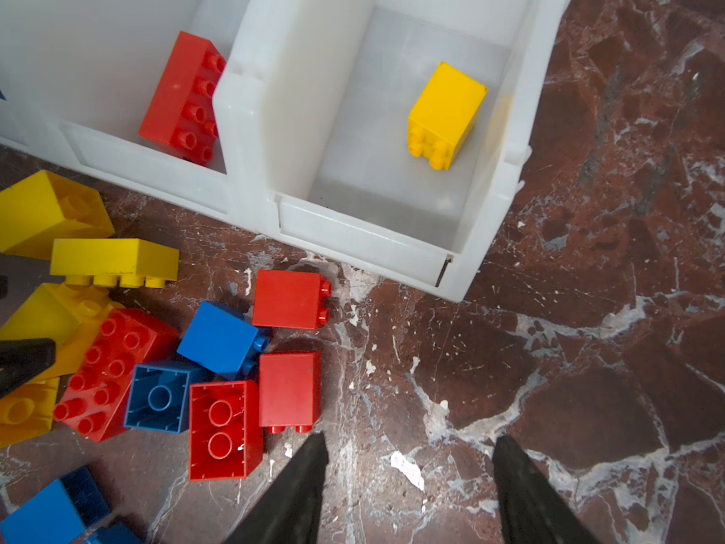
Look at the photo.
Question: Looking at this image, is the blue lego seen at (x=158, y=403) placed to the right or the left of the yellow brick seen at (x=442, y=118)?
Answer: left

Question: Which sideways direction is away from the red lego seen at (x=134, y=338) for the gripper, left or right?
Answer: right

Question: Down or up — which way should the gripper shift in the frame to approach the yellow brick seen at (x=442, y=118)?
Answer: up

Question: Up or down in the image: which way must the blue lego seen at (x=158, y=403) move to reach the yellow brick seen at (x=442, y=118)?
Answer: up

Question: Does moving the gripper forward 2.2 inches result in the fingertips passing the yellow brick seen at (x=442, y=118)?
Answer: no

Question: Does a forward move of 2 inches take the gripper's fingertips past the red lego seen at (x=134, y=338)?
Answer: no

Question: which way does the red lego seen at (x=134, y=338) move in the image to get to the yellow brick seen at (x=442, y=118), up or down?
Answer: up

